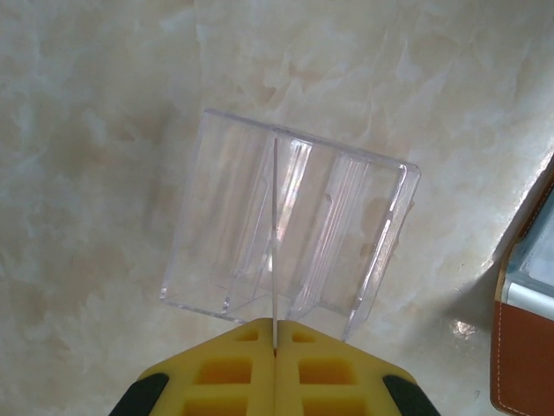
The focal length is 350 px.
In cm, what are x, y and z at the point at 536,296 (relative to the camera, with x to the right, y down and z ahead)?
(14.9, 5.1, 19.8)

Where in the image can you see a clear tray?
(385, 235)

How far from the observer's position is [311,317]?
0.23 metres

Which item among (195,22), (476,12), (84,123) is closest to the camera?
(476,12)

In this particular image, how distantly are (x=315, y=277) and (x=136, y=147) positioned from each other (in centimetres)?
15.0

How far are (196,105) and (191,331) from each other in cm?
16.0

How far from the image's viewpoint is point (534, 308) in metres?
0.20

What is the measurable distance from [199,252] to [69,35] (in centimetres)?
17.0

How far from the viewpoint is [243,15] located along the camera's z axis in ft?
0.69

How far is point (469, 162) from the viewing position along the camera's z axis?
20.5cm

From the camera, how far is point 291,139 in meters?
0.22

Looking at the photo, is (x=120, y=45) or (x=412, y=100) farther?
(x=120, y=45)

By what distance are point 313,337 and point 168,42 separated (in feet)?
0.69

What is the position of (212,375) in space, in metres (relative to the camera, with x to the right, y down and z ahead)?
(-0.013, 0.035, 0.071)

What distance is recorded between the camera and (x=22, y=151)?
249 mm

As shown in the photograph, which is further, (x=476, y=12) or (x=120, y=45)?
(x=120, y=45)

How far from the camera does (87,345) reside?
10.55 inches

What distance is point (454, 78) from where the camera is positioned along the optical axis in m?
0.20
